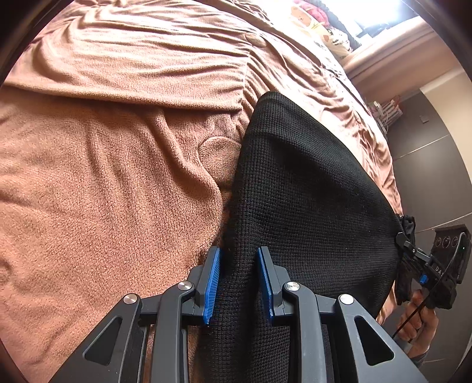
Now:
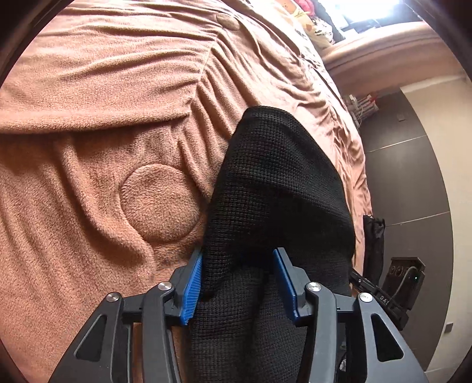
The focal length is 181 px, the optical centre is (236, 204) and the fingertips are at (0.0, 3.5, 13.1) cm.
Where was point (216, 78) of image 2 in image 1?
[256, 85]
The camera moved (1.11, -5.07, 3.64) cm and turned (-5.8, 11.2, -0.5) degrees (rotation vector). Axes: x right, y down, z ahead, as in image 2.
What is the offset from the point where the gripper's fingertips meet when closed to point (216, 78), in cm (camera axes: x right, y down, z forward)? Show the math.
In image 1: (256, 85)
Lens distortion: too large to triangulate
Estimated depth ≈ 16.2 cm
Right of the camera ≈ -2.2 cm
Down from the camera ≈ -13.8 cm
Offset = (right, down, depth) - fingertips = (-2.2, -13.8, 16.2) - (0.0, 3.5, 13.1) = (-2.2, -17.3, 3.1) cm
Between the fingers? no
